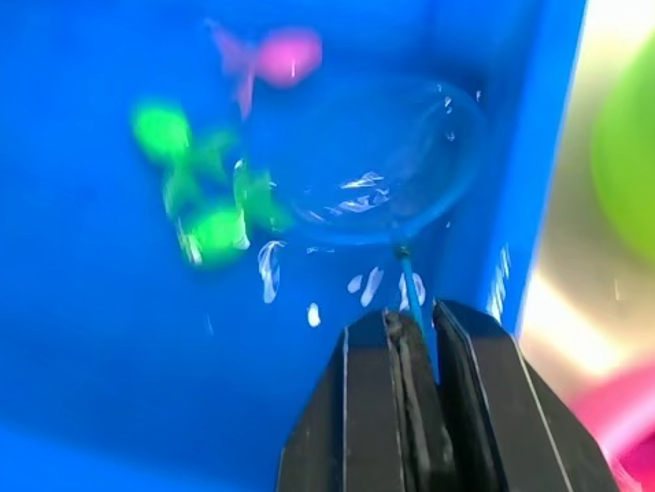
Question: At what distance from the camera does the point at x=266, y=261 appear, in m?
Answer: 0.172

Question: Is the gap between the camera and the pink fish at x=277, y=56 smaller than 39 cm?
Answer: yes

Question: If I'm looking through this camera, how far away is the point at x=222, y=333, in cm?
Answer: 17.0

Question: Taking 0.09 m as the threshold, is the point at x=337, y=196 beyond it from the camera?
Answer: yes

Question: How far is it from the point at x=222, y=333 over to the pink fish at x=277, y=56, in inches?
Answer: 3.7

